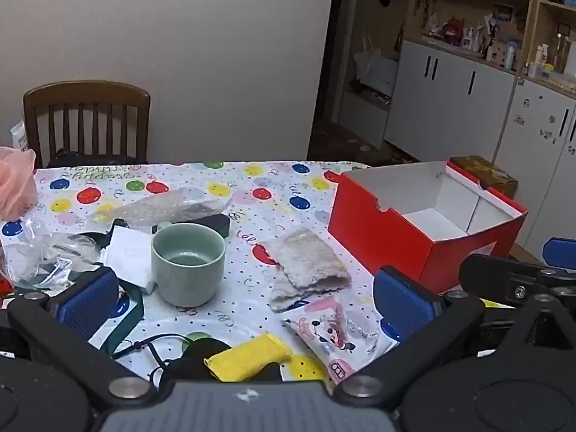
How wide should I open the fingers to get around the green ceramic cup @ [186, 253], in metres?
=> Maybe 0.084m.
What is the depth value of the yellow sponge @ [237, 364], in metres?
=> 0.374m, roughly.
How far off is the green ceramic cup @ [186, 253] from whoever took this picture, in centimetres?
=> Looks like 51.2cm.
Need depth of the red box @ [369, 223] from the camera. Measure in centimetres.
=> I'd say 56.6cm.
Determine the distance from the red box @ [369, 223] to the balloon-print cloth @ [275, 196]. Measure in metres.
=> About 0.229m.
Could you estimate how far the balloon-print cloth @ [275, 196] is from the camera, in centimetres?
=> It's roughly 75.3cm from the lens.
